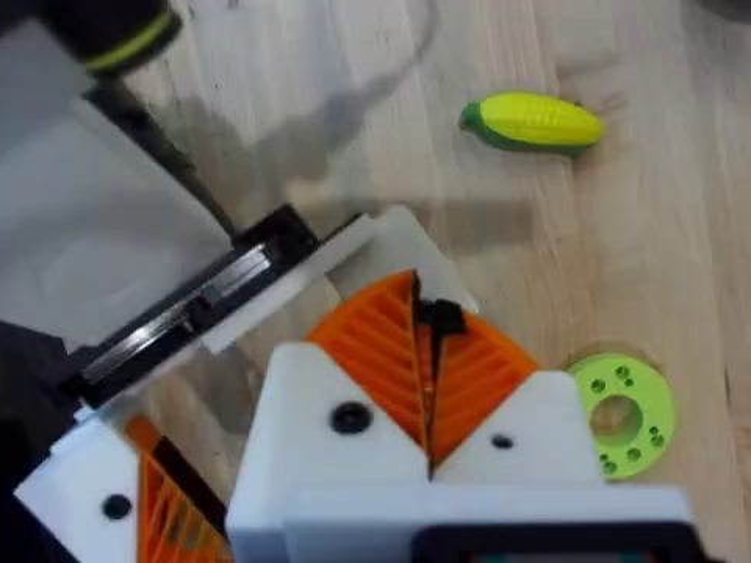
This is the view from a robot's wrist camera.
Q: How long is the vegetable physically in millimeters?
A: close to 93 mm
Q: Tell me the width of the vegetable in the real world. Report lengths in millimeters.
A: Probably around 36 mm.
